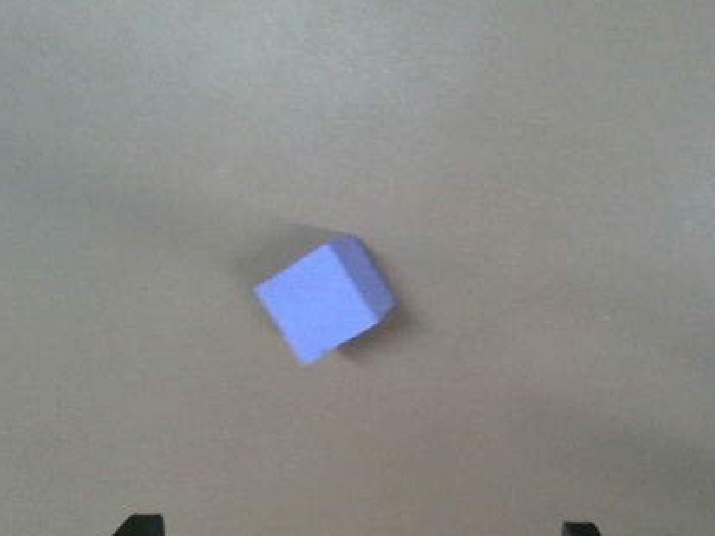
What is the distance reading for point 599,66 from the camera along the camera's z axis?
1.403ft

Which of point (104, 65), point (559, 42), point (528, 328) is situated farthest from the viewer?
point (104, 65)

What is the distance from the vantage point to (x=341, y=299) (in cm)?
42.5

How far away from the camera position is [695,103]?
1.373 feet

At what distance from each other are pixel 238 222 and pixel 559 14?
0.852ft

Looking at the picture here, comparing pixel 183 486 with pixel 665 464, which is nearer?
pixel 665 464

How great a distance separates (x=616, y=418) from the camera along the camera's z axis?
1.506ft

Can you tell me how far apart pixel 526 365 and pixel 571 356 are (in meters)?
0.032

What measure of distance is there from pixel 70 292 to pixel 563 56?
40.0 centimetres

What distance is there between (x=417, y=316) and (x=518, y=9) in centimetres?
21.5

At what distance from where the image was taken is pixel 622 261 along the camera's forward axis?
1.451ft

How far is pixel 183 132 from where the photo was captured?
1.622 ft

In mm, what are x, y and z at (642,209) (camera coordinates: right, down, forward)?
(189, -39, 435)

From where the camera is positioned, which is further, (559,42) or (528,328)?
(528,328)

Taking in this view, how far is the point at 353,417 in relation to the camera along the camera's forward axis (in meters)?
0.501

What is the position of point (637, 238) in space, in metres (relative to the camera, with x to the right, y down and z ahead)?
(0.187, -0.020, 0.438)

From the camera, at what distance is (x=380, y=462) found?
1.647 ft

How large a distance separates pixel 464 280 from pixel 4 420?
0.396 meters

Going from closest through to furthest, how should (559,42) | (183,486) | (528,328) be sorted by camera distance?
(559,42), (528,328), (183,486)

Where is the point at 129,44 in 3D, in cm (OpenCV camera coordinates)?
(-16.0, -15.7, 49.2)

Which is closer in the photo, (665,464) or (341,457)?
(665,464)

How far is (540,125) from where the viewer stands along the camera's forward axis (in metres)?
0.441

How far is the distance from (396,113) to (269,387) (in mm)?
222
